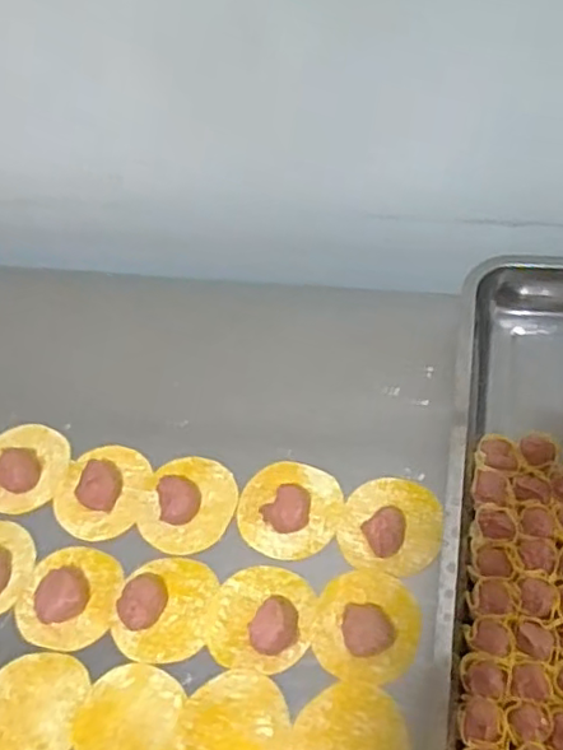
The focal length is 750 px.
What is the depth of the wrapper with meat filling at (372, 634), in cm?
55.1
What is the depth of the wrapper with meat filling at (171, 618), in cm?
56.9
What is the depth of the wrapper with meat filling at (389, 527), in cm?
58.0
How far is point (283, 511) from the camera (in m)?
0.592
